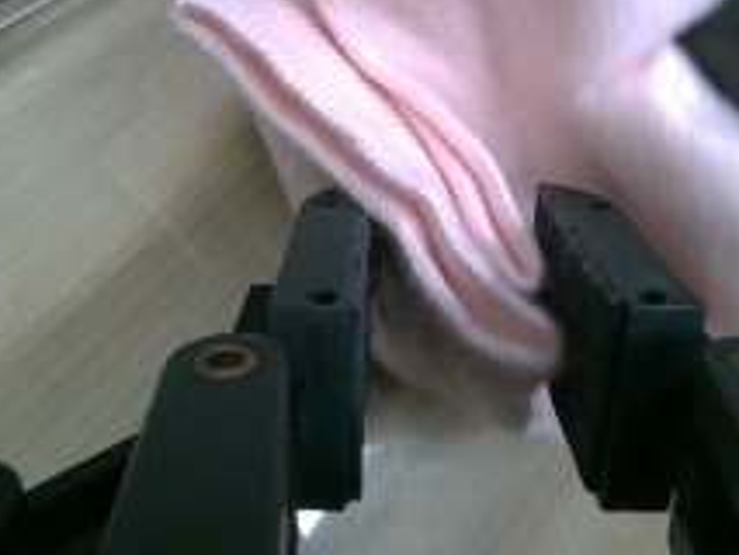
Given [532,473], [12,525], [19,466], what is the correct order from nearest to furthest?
1. [12,525]
2. [19,466]
3. [532,473]

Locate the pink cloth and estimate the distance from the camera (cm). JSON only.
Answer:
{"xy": [483, 109], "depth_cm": 8.7}

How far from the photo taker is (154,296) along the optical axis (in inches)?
4.51

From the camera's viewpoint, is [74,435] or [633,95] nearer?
[633,95]

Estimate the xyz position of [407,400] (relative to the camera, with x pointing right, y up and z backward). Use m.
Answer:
(0.007, -0.021, -0.128)

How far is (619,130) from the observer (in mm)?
82

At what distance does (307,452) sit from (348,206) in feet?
0.093

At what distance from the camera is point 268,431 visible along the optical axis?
2.22 inches

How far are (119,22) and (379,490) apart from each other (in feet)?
0.281

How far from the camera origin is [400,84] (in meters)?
0.085

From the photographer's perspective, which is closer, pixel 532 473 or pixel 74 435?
pixel 74 435

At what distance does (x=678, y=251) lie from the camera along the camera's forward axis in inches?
3.31

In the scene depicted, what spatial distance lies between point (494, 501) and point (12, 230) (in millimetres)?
88

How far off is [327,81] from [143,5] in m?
0.055

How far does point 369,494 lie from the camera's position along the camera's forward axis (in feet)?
0.400

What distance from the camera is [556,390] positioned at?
3.34 inches

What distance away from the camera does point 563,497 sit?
0.136m

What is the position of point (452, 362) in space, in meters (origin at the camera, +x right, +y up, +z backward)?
(0.010, -0.010, -0.094)
